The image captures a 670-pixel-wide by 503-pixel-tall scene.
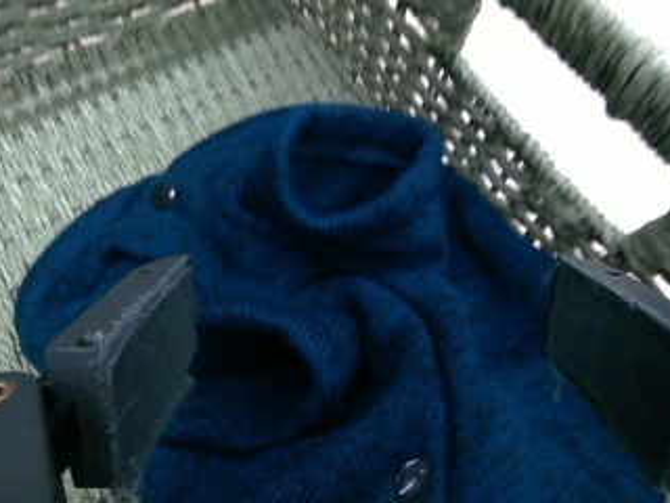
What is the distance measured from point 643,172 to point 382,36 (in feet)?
0.503

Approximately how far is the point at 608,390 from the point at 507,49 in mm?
238

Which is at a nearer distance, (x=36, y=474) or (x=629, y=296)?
(x=36, y=474)

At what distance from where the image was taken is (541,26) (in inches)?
4.60

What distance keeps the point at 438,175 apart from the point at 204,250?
8.4cm

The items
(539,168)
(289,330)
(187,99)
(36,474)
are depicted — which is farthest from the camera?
(187,99)

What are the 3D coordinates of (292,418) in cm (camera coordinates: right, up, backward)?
(-1.3, -5.0, -13.6)

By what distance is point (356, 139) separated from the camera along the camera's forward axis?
0.169 meters

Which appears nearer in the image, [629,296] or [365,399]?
[629,296]

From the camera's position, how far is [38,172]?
209 millimetres

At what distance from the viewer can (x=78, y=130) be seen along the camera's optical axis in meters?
0.219

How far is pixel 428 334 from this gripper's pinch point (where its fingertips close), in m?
0.032

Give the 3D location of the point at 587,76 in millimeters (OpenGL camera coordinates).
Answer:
(62, 43, -112)

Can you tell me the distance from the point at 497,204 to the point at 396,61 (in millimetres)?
75

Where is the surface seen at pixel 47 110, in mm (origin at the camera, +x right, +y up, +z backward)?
(-144, 71, -222)

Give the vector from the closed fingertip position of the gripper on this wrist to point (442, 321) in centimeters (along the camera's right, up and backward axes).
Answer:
(2.3, -1.5, -2.3)

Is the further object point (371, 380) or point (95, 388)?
point (371, 380)

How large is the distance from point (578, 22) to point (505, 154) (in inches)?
2.27

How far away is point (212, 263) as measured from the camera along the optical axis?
0.507ft

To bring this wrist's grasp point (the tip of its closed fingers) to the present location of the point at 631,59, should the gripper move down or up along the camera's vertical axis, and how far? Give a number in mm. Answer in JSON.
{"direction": "up", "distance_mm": 50}

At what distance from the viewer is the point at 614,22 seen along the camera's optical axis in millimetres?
104

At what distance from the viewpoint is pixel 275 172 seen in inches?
5.58

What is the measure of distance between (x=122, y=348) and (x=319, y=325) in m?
0.071

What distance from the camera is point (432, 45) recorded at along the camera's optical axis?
0.169m

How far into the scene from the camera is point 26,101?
8.78 inches

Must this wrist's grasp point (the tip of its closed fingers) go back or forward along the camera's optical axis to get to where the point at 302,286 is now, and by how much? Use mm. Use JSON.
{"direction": "forward", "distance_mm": 35}

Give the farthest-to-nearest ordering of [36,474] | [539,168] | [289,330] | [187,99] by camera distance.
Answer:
[187,99], [539,168], [289,330], [36,474]
